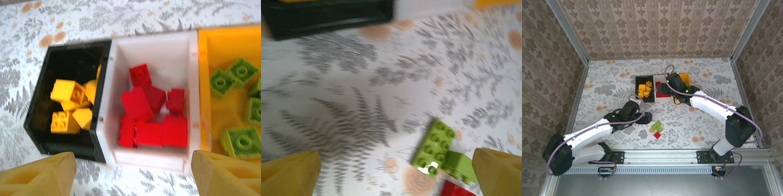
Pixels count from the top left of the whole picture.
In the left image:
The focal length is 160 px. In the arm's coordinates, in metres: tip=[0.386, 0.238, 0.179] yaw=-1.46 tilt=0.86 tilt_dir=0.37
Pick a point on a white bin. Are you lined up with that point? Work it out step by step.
White bin: at (151, 160)
Going straight down, the gripper lands at: (159, 160)
Gap right in the picture: about -0.011 m
Gap up in the picture: about 0.001 m
Picture right, in the arm's axes = (cos(yaw), sin(yaw)) = (cos(-1.46), sin(-1.46)) = (0.111, -0.994)
Picture up, in the arm's axes = (-sin(yaw), cos(yaw)) = (0.994, 0.111)
Move = gap right * picture right + gap up * picture up = -0.011 * (0.111, -0.994) + 0.001 * (0.994, 0.111) = (0.000, 0.011) m
New position = tip + move = (0.386, 0.238) + (0.000, 0.011) = (0.386, 0.249) m
Length of the move = sqrt(0.000^2 + 0.011^2) = 0.011 m
Lined up (within 0.02 m)? 0.011 < 0.02, so yes
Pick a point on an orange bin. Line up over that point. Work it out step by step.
Orange bin: at (220, 53)
Going straight down, the gripper lands at: (159, 160)
Gap right in the picture: about 0.096 m
Gap up in the picture: about 0.137 m
Picture right, in the arm's axes = (cos(yaw), sin(yaw)) = (cos(-1.46), sin(-1.46)) = (0.111, -0.994)
Picture up, in the arm's axes = (-sin(yaw), cos(yaw)) = (0.994, 0.111)
Move = gap right * picture right + gap up * picture up = 0.096 * (0.111, -0.994) + 0.137 * (0.994, 0.111) = (0.147, -0.080) m
New position = tip + move = (0.386, 0.238) + (0.147, -0.080) = (0.533, 0.158) m
Length of the move = sqrt(0.147^2 + (-0.080)^2) = 0.167 m
Lined up before moving (within 0.02 m)? 0.167 >= 0.02, so no
